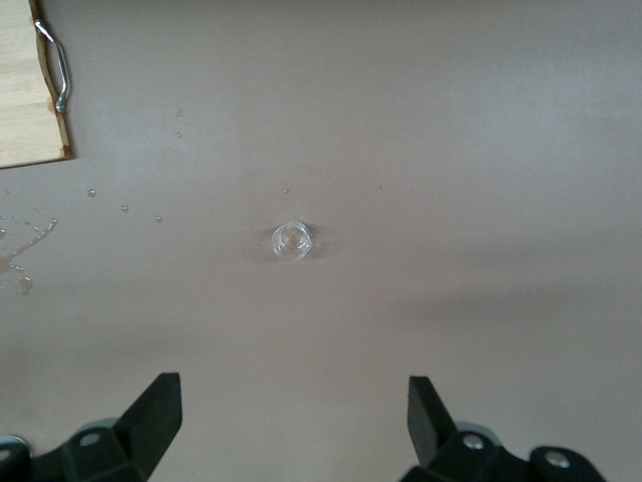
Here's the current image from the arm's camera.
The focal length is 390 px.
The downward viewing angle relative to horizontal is 81 deg.
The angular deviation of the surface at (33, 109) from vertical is 89 deg.
